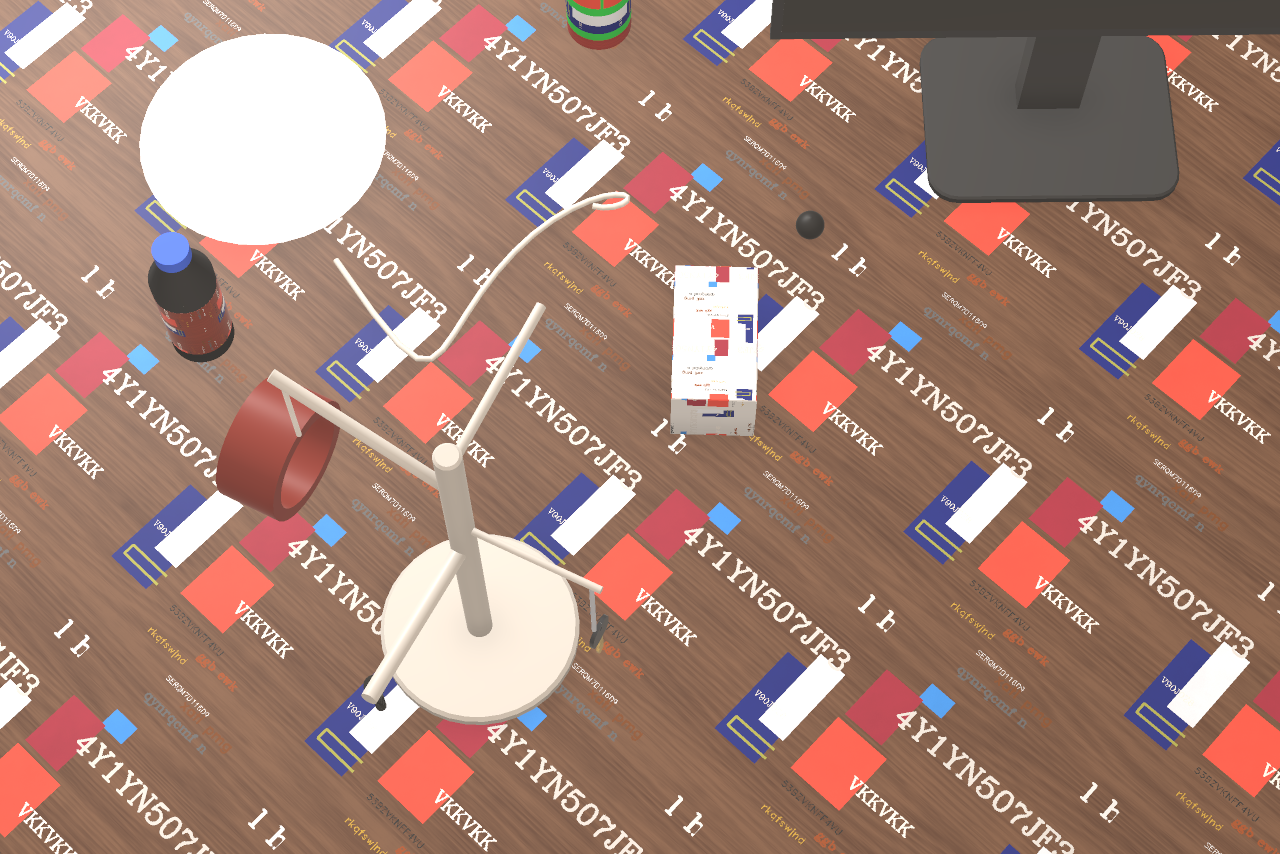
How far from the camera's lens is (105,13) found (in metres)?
2.14

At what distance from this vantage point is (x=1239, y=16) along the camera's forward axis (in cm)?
193.5

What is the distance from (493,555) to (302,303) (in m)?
0.29

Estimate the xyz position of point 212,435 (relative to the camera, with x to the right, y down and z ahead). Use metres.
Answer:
(-0.358, 0.007, 1.962)

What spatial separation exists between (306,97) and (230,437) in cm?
51.0

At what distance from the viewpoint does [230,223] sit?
80.01 inches

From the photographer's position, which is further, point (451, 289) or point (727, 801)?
point (451, 289)

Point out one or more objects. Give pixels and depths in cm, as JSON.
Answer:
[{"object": "monitor", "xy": [1039, 87], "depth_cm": 204.9}, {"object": "bottle", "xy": [189, 299], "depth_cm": 189.3}]

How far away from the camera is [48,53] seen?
2120 millimetres

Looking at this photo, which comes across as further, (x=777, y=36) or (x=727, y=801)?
(x=777, y=36)

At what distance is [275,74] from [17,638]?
0.56 meters

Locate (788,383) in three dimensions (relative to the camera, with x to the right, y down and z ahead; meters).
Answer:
(0.125, -0.037, 1.980)

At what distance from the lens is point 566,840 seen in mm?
1817

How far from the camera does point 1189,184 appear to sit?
2.06 m

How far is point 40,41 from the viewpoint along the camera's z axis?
2.12 m

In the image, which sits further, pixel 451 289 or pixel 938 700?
pixel 451 289

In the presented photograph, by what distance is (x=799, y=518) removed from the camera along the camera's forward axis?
75.94 inches

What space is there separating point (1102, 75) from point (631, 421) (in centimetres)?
53.7
